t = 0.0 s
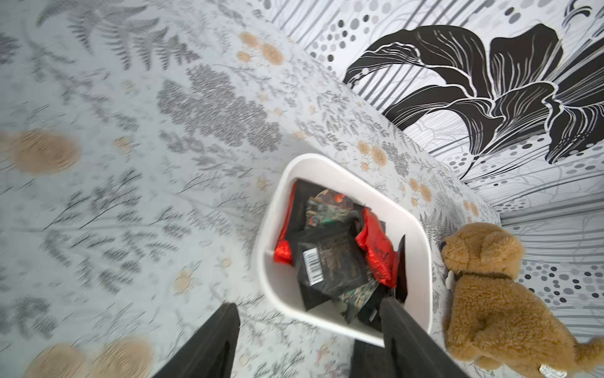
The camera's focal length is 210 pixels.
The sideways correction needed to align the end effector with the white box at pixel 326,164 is 3 cm to the right.
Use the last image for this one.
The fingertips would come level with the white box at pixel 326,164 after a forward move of 18 cm.
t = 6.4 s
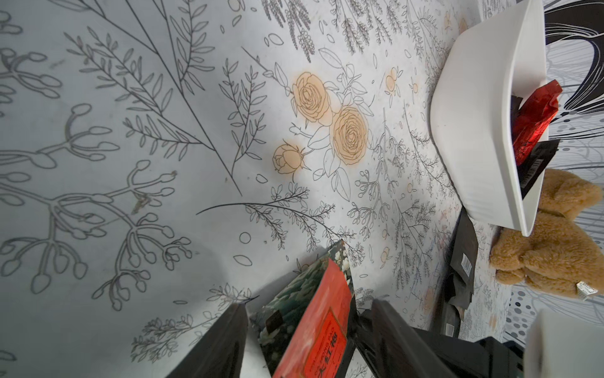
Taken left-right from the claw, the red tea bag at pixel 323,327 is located 1 cm to the right.
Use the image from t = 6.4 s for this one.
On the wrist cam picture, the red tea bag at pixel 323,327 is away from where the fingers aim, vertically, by 4 cm down.
